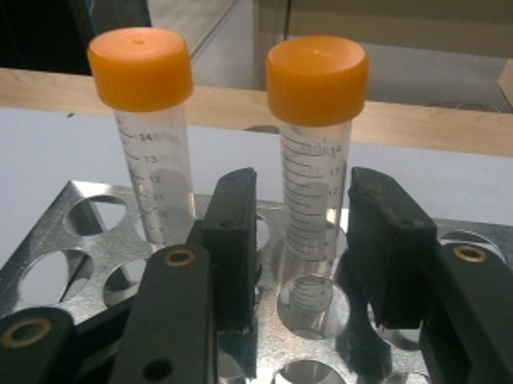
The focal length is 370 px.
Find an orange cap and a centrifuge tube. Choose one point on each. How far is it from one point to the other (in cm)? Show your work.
Orange cap: pixel (138, 55), depth ≈ 7.5 cm
Centrifuge tube: pixel (318, 65), depth ≈ 6.2 cm
Gap in the image plane ≈ 3.6 cm
Depth gap = 7.5 - 6.2 = 1.3 cm
Straight-line distance = √(gap in the image plane² + depth gap²) = √(3.6² + 1.3²) = 3.8 cm
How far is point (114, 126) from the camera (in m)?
0.279
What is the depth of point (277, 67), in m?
0.063
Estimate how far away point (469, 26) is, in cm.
118.3
